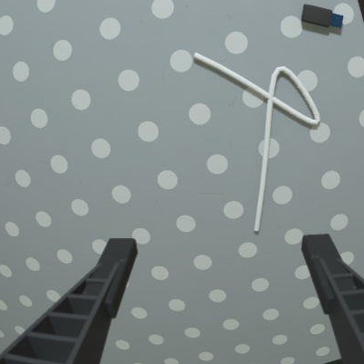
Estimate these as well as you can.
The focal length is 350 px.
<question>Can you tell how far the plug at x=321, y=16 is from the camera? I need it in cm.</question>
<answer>About 27.5 centimetres.</answer>
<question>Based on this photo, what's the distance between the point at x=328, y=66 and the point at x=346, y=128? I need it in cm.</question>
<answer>Around 6.6 centimetres, point to point.</answer>
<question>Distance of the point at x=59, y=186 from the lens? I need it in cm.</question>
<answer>Its depth is about 37.6 centimetres.</answer>
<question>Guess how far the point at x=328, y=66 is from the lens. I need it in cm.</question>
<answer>Roughly 29.9 centimetres.</answer>
